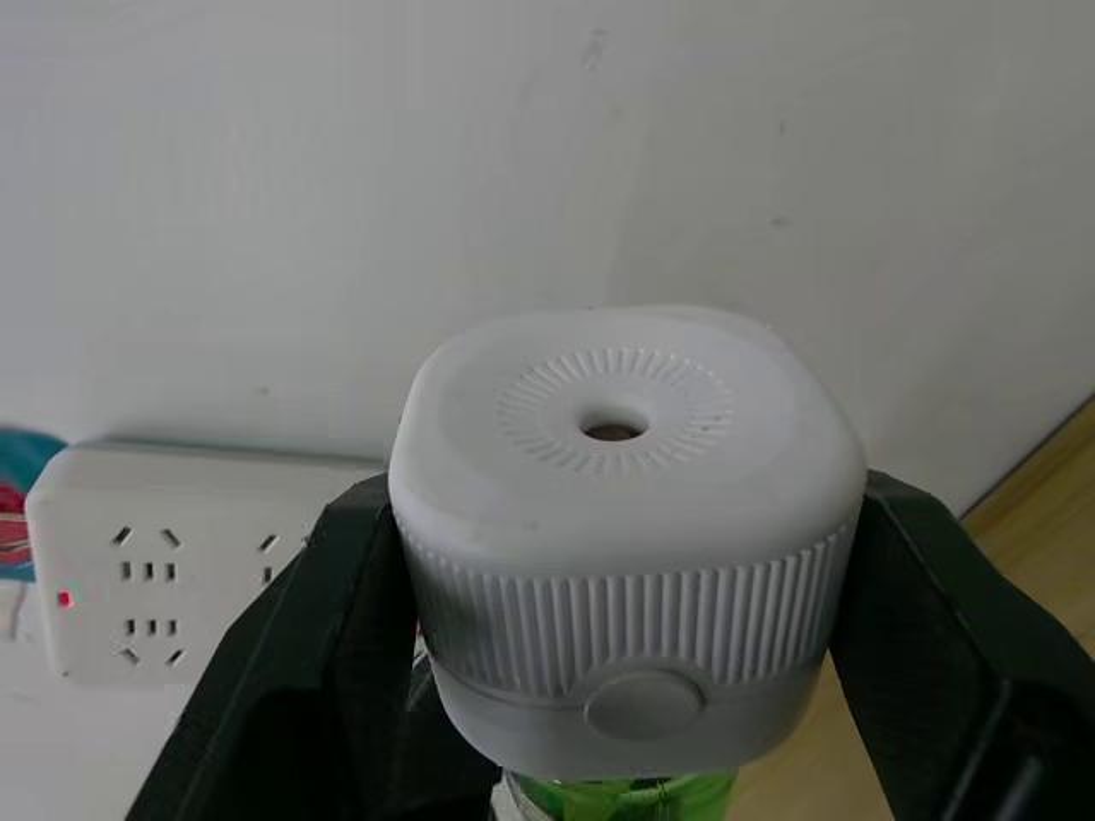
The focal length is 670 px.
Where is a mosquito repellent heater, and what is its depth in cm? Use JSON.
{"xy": [628, 486], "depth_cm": 7.2}
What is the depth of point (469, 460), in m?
0.076
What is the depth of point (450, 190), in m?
0.187
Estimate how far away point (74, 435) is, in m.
0.207
